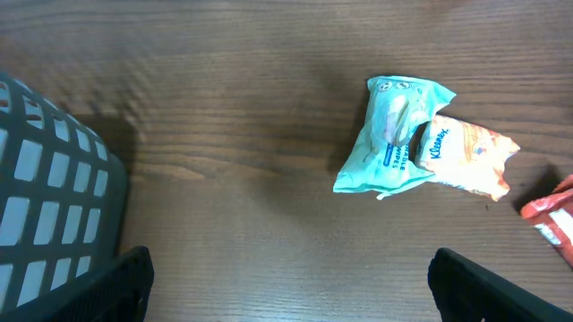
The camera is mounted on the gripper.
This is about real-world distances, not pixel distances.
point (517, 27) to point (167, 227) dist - 400 mm
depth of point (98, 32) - 336 mm
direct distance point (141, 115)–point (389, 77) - 251 mm
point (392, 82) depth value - 252 mm
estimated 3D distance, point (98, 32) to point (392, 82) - 334 mm
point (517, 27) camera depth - 293 mm
